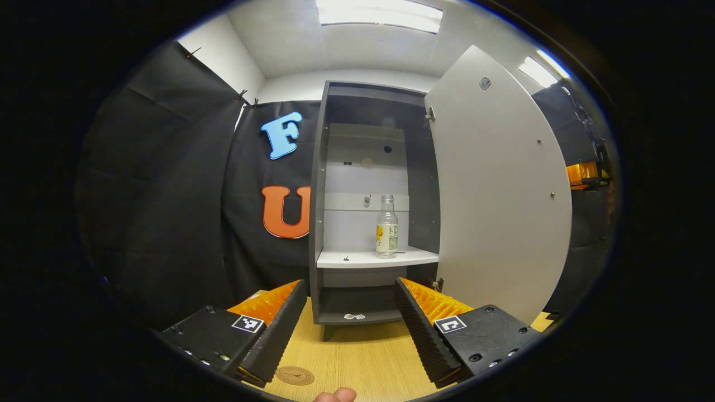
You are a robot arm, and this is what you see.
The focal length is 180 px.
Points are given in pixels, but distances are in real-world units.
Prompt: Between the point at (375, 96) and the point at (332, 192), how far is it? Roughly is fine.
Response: It comes to 428 mm.

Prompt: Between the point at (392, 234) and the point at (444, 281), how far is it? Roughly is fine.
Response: It comes to 208 mm.

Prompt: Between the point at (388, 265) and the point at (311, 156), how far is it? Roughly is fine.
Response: It comes to 745 mm.

